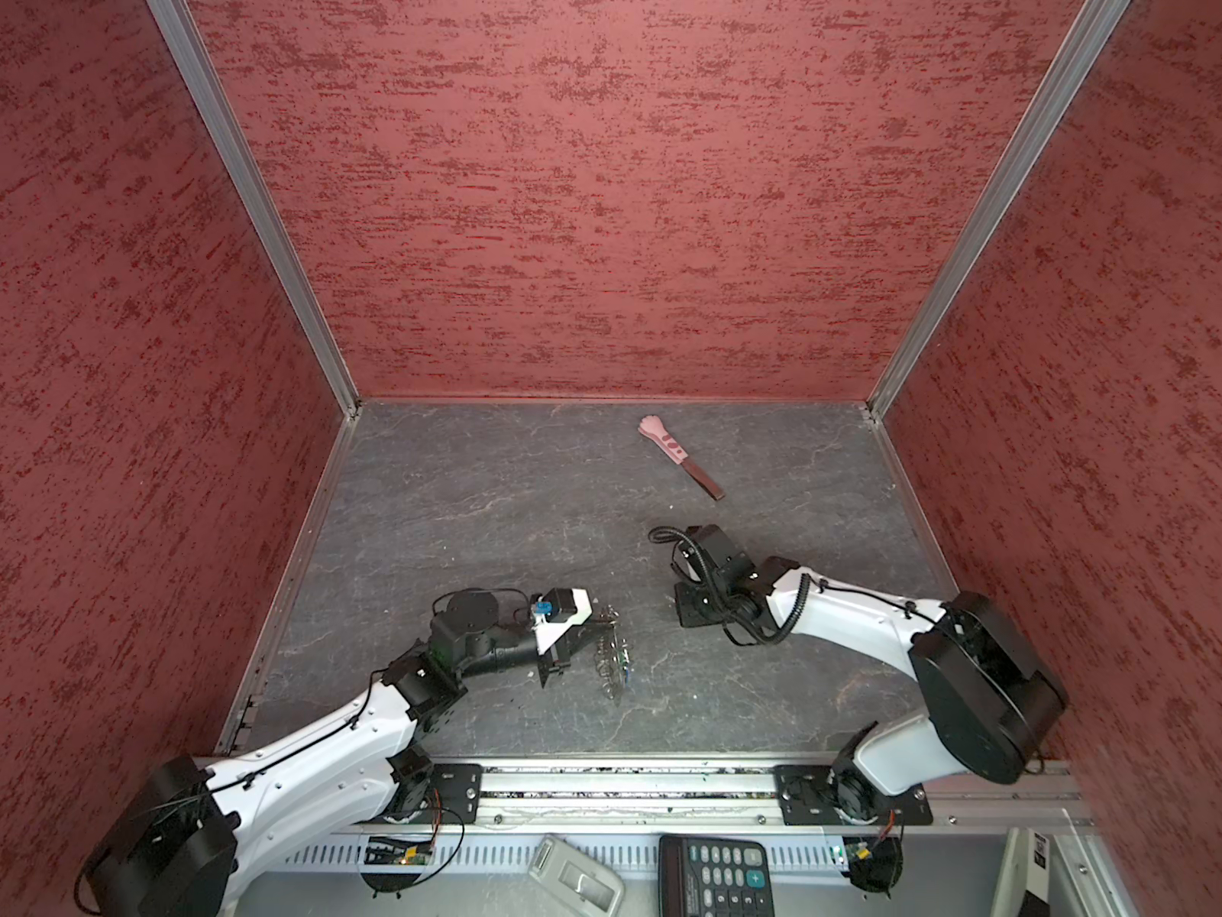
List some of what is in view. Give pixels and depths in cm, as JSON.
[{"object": "black calculator", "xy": [698, 875], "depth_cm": 67.6}, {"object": "pink handled knife", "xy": [652, 426], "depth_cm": 115.3}, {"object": "grey plastic device", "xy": [584, 883], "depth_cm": 68.2}]
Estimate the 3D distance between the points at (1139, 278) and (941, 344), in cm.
38.5
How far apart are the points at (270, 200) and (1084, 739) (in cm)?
146.6
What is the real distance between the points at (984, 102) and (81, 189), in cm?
118.6
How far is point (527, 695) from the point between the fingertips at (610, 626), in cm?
21.9
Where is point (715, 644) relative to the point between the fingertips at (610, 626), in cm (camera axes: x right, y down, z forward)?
17.5, 8.2, 16.9
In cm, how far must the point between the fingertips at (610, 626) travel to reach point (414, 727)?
26.3
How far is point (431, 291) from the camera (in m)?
1.057
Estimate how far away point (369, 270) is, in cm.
102.4
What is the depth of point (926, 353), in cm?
111.8
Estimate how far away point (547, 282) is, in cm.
103.7
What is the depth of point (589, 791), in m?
0.764
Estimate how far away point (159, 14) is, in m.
0.713
